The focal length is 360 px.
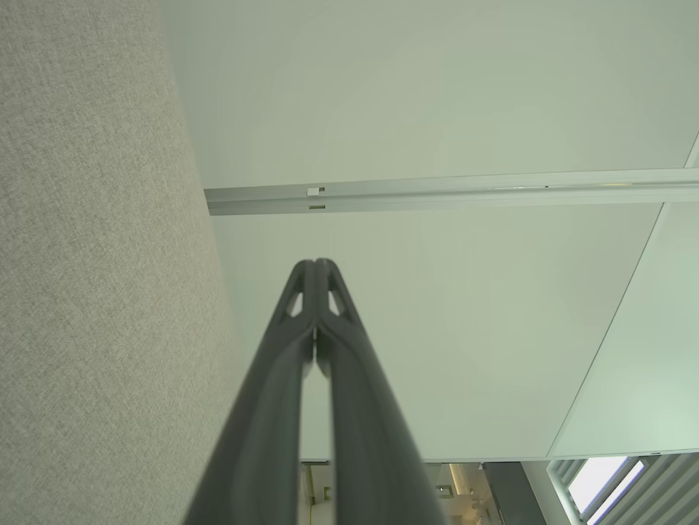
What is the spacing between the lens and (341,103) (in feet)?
2.07

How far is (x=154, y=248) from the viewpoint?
0.27m

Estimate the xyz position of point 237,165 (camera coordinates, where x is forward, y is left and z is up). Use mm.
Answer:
(684, 223, 197)

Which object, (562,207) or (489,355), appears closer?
(562,207)

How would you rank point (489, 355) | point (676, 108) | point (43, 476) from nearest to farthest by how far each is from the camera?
point (43, 476), point (676, 108), point (489, 355)

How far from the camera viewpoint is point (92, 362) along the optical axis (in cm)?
19.4

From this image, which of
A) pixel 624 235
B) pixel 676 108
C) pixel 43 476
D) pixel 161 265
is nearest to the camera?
pixel 43 476

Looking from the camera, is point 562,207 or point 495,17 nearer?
point 495,17

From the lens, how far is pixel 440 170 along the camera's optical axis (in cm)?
70.7

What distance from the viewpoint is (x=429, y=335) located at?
3.093 feet

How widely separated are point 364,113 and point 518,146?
0.29 metres

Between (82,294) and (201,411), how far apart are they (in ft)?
0.72

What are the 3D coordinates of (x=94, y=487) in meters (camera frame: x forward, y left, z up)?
(0.194, 0.151, -0.135)

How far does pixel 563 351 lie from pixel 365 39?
0.88 meters

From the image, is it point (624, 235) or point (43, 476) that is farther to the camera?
point (624, 235)

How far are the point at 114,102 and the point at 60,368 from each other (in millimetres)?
172

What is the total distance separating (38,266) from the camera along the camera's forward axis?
15.6 centimetres

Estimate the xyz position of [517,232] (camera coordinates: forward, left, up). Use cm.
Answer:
(79.0, -35.3, 6.4)

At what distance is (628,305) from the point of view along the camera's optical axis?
0.89 meters

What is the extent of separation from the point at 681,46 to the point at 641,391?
0.87 meters

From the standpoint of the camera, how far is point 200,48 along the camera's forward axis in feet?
1.87

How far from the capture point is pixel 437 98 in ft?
2.07

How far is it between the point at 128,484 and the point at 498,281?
31.72 inches
